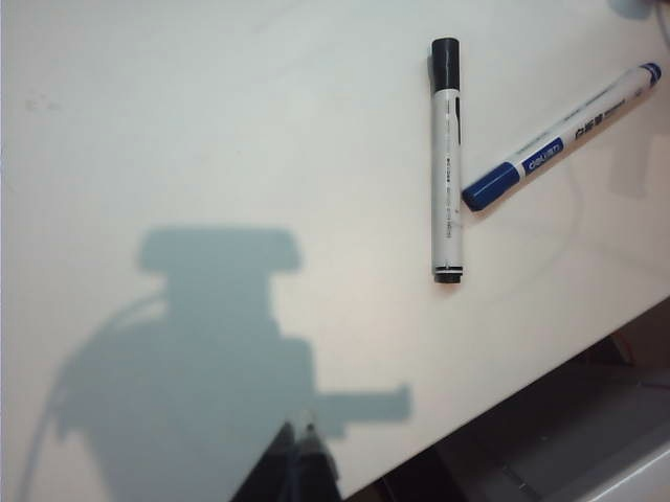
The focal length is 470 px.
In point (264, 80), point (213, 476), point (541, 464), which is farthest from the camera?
point (541, 464)

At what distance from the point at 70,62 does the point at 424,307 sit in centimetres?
25.2

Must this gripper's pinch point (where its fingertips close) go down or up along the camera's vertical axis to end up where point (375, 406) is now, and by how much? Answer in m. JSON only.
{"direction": "down", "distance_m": 0.050}

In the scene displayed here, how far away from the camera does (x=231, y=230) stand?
276 mm

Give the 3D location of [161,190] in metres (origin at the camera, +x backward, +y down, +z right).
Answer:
(-0.275, -0.036, -0.105)

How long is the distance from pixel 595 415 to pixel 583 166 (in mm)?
471

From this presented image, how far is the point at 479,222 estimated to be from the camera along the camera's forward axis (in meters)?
0.286

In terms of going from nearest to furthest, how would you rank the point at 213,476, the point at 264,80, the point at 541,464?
the point at 213,476 → the point at 264,80 → the point at 541,464

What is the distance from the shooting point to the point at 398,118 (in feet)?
0.946

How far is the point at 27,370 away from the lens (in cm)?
26.2

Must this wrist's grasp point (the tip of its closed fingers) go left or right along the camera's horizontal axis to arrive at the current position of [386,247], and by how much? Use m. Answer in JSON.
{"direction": "right", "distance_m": 0.035}

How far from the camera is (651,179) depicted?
0.296 meters

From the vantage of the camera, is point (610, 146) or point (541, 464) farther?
point (541, 464)

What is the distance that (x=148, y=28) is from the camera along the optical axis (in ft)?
0.928

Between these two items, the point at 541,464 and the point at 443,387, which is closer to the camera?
the point at 443,387

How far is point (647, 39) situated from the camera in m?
0.304

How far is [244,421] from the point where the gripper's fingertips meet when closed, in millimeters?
187

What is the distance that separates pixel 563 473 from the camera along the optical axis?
525 mm

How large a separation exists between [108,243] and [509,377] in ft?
0.797

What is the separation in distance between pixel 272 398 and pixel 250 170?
13.2 centimetres

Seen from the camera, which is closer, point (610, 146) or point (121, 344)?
point (121, 344)

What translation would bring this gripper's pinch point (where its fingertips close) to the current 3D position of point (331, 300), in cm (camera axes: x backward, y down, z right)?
(-18.1, -1.0, 0.2)

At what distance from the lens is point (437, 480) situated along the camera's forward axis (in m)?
0.776

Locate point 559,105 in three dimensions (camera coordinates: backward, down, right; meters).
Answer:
(-0.296, -0.091, 0.133)

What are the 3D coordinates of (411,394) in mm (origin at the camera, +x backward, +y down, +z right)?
(-274, 82, 39)

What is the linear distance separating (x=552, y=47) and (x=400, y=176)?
0.127m

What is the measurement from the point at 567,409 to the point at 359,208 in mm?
596
